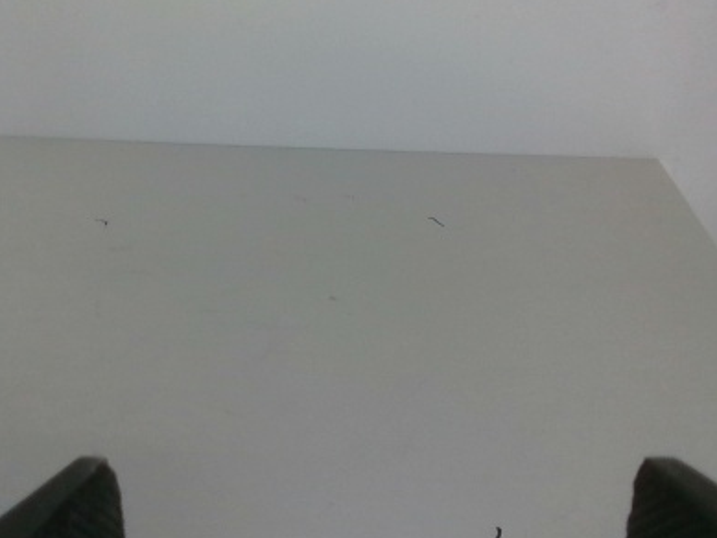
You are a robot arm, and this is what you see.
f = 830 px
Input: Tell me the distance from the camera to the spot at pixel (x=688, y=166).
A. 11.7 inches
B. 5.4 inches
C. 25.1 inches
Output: C
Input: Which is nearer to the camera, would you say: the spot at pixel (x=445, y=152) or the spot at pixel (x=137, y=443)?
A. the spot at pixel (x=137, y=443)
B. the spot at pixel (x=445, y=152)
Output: A
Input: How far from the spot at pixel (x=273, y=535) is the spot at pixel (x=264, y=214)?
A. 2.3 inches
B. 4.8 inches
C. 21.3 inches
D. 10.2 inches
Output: D
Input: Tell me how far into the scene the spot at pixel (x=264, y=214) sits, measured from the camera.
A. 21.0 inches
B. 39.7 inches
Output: A
